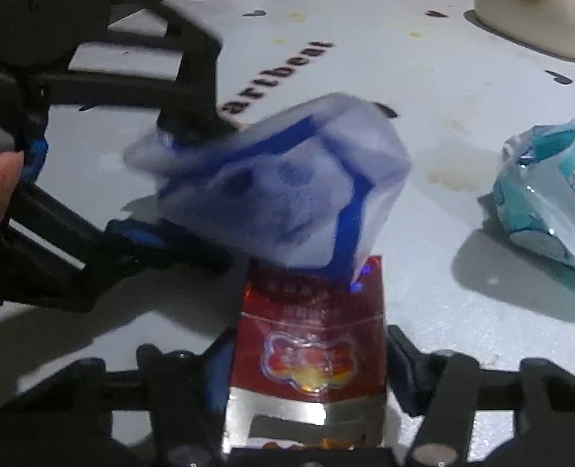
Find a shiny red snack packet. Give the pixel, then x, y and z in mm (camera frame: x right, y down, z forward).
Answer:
(312, 338), at (8, 33, 128)

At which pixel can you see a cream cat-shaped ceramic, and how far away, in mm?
(538, 7), 366 mm

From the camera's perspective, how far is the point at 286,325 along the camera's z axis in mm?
132

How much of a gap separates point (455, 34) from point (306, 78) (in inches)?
8.62

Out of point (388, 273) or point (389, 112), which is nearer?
point (388, 273)

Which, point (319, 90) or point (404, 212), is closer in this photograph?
point (404, 212)

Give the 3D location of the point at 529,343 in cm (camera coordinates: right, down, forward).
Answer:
(10.8, 5.0, 16.2)

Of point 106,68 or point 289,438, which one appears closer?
point 289,438

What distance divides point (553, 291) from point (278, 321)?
14.3 centimetres

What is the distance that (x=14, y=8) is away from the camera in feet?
0.321

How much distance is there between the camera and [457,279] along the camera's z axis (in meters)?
0.191

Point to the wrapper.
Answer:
[290,180]

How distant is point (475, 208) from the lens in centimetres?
22.3

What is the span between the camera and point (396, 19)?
1.507ft

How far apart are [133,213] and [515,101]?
313 mm

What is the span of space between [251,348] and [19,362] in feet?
0.437

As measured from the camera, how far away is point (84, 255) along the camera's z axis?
151mm

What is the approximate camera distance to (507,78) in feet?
1.116

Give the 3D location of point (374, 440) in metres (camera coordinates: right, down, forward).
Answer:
(0.025, 0.061, 0.111)

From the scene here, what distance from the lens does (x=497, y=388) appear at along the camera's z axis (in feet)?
0.263

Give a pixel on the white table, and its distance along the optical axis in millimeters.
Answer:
[475, 96], 316 millimeters
